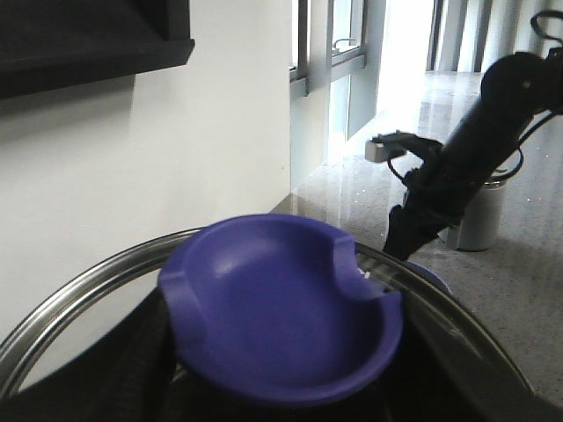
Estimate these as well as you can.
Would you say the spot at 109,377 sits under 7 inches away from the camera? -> Yep
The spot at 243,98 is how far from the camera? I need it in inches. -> About 25.1 inches
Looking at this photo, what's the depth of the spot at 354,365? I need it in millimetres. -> About 93 millimetres
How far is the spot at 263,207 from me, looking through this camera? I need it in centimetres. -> About 76.0 centimetres
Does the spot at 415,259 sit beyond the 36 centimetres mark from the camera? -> Yep
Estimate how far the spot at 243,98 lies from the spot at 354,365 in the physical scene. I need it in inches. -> About 22.7 inches
